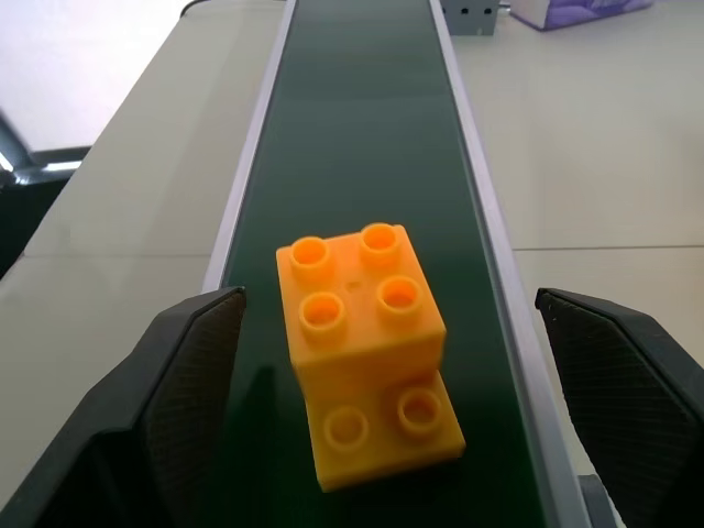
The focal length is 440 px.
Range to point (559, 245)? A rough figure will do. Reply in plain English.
That's 220 millimetres.
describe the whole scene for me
Yellow-orange studded toy bricks are stacked on a dark green strip with pale metallic rails along both sides. Black gripper fingers with textured inner faces sit to the left and right of them. Light-colored tiles surround the strip, and part of a purple and white package shows at the top right.
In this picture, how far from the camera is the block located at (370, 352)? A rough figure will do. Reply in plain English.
77 millimetres from the camera.
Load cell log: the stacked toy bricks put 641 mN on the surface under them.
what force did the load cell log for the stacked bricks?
The log gives 641 mN for the stacked bricks.
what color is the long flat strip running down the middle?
Dark green
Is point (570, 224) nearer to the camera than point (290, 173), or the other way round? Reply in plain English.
Point (290, 173) is in front.
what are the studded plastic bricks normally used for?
Building toy structures
